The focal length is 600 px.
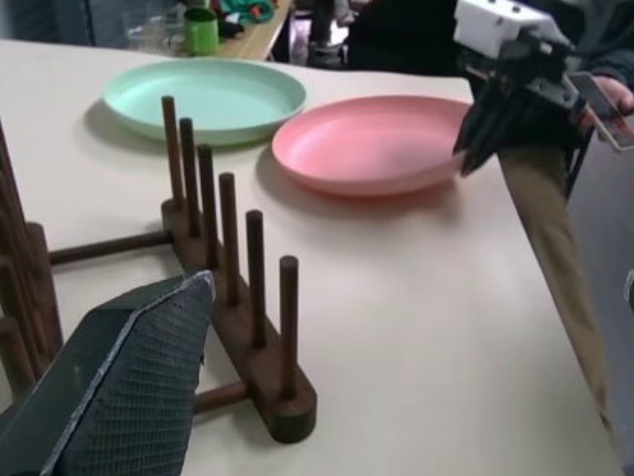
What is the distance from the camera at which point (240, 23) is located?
4.758 ft

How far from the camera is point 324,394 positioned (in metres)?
0.299

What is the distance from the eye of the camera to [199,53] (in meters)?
1.222

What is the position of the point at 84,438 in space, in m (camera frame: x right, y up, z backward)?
(-0.024, -0.021, -0.063)

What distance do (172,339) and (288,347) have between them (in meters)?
0.182

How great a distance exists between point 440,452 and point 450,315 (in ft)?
0.343

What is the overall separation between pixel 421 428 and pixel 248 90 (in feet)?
1.520

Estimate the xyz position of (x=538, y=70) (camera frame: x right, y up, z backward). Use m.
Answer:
(0.155, 0.117, -0.406)

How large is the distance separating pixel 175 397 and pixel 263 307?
212 millimetres

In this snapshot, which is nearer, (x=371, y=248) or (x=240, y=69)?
(x=371, y=248)

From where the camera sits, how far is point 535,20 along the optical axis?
389 millimetres

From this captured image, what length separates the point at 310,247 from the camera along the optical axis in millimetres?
414

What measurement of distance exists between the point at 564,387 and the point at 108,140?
423 millimetres

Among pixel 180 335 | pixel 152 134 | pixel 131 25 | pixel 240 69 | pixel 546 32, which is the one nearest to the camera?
pixel 180 335

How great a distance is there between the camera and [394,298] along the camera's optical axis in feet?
1.218

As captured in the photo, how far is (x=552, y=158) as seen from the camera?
1.062m

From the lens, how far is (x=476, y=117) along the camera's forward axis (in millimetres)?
455

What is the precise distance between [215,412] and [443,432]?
10.9 cm

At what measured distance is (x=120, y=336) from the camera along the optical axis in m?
0.074

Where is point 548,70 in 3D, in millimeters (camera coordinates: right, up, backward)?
(161, 117, -407)

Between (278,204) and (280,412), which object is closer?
(280,412)

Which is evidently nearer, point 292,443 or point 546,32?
point 292,443

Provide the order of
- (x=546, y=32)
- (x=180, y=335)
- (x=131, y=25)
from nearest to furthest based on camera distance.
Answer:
1. (x=180, y=335)
2. (x=546, y=32)
3. (x=131, y=25)
